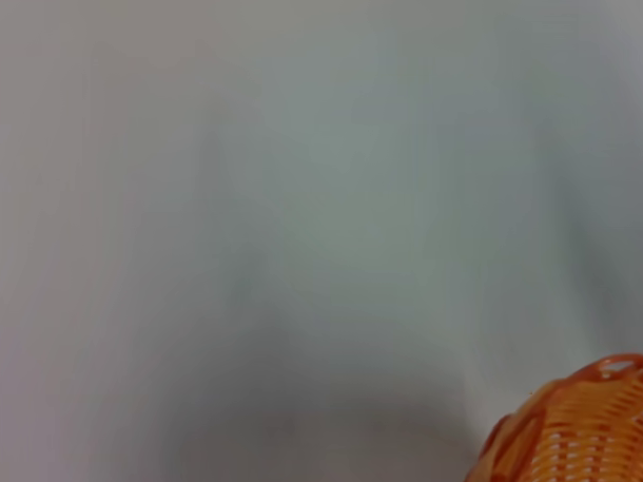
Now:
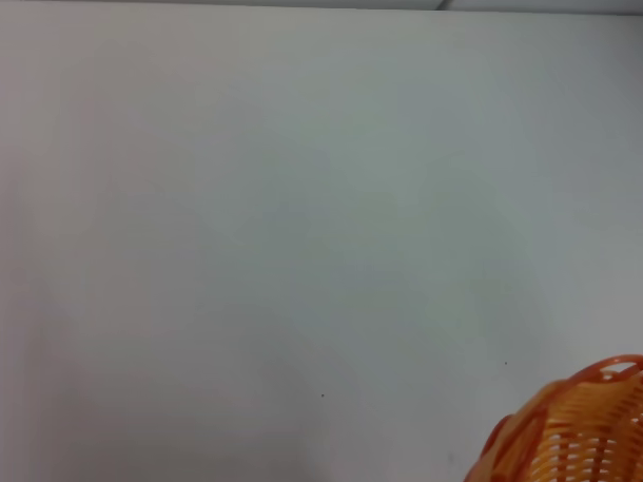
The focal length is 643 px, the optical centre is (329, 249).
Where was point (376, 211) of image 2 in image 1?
[575, 145]
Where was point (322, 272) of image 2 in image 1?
[516, 212]
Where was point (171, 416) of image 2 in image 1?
[367, 354]
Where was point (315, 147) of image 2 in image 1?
[507, 76]
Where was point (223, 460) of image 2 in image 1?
[420, 401]
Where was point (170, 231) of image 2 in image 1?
[359, 169]
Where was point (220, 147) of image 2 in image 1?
[407, 80]
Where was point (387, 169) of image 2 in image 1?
[586, 98]
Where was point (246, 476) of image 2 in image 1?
[443, 418]
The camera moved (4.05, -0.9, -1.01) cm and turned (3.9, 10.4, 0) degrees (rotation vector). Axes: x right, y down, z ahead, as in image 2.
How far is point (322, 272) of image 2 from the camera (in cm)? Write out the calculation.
Same point in image 1: (516, 212)
Lens distortion: small
Corrected for the turn = (516, 212) rotated by (-3.9, -10.4, 0) degrees = (394, 256)
Shift in x = 394 - 322 = 72 px
Pixels from centre = 394 - 329 = 65 px
Depth = (focal length * move right - pixels from centre * move ahead) / shift = (643 * 4.05 - 65 * (-1.01)) / 72 = (2604.15 - (-65.65)) / 72 = 2669.8 / 72 = 37.1 cm
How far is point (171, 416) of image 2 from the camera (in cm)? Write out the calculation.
Same point in image 1: (367, 354)
Lens distortion: small
Corrected for the turn = (367, 354) rotated by (-3.9, -10.4, 0) degrees = (250, 400)
Shift in x = 250 - 171 = 79 px
Pixels from centre = 250 - 329 = -79 px
Depth = (focal length * move right - pixels from centre * move ahead) / shift = (643 * 4.05 - (-79) * (-1.01)) / 79 = (2604.15 - 79.79) / 79 = 2524.36 / 79 = 32.0 cm
